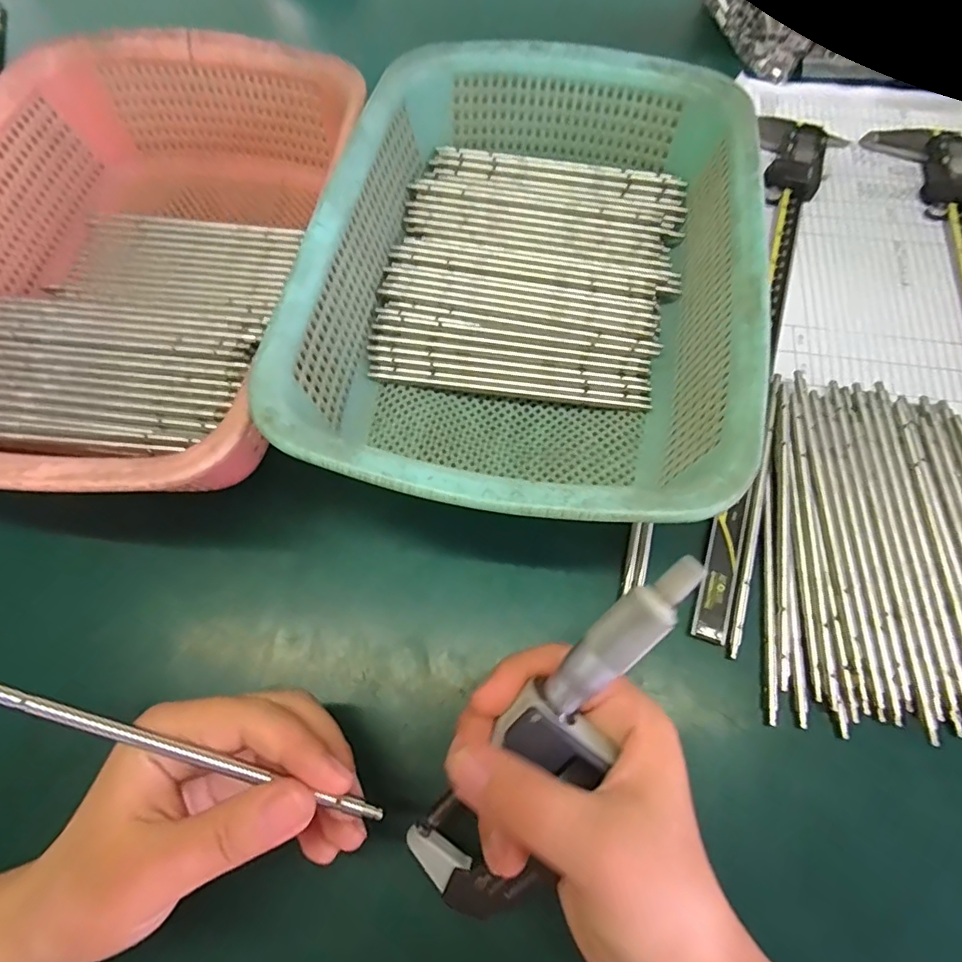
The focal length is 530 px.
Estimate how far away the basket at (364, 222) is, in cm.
29.4
